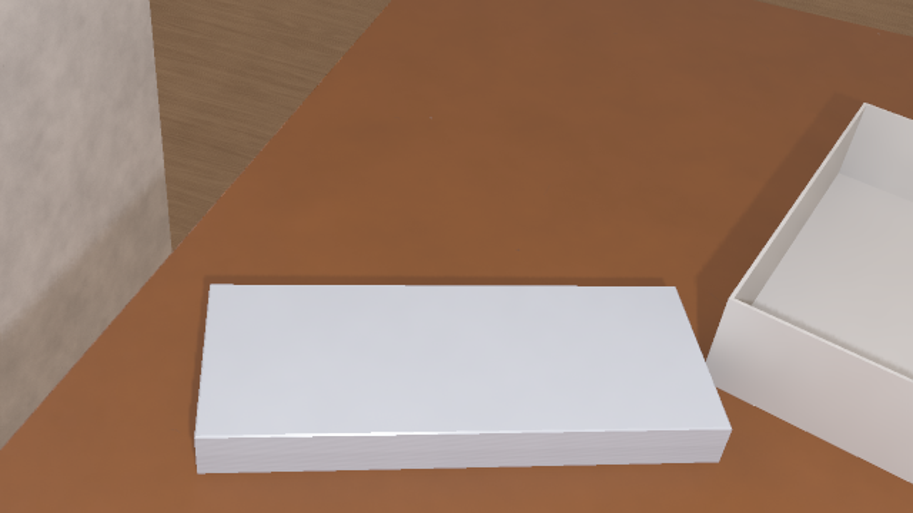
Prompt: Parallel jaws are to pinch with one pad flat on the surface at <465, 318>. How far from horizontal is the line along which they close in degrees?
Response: 90°.

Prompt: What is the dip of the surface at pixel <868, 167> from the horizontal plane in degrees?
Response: 90°.

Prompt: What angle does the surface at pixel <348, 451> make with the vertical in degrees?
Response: 0°.

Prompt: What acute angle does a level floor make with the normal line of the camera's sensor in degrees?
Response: 40°.

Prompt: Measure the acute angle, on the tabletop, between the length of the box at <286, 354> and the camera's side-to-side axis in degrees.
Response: 6°.

